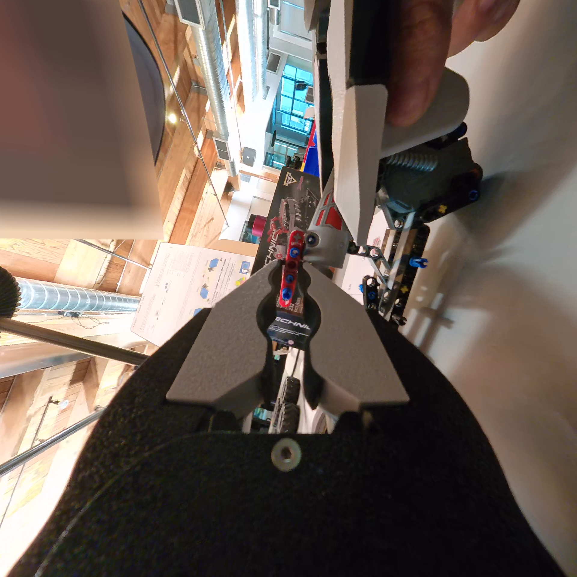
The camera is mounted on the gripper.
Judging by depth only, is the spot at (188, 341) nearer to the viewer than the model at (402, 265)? yes
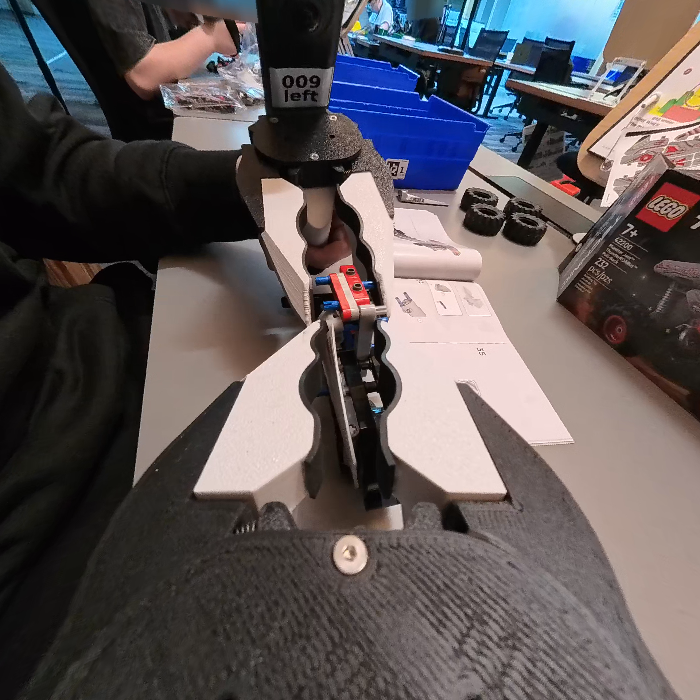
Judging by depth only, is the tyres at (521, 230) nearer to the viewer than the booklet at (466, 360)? no
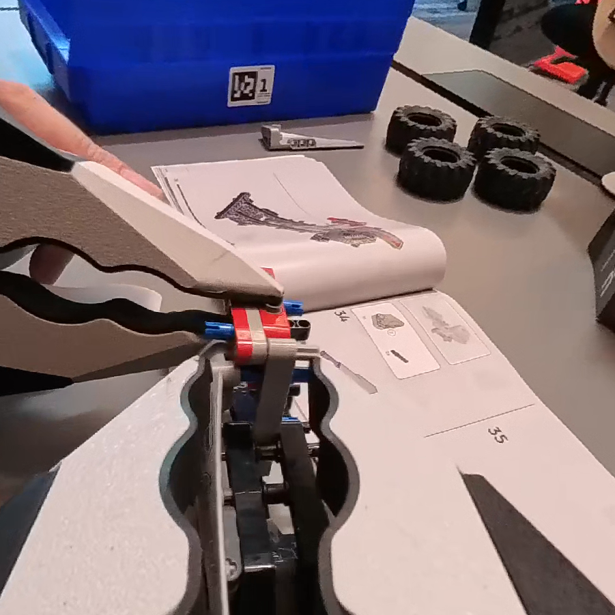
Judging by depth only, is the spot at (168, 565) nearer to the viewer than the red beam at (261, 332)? yes
